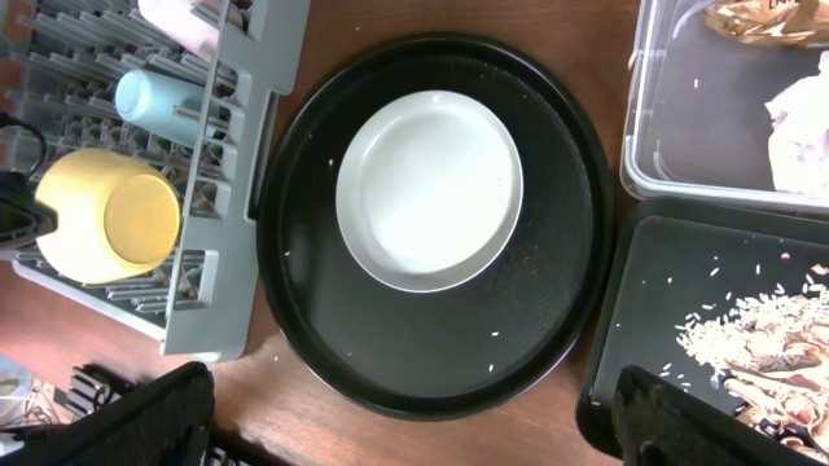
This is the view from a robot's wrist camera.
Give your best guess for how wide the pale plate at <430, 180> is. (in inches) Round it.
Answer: Around 7 inches across.
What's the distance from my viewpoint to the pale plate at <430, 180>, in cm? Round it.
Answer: The pale plate at <430, 180> sits about 41 centimetres away.
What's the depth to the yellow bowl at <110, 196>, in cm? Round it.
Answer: Around 34 centimetres.
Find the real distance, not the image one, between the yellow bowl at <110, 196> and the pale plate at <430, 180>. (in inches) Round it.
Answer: Just about 11 inches.
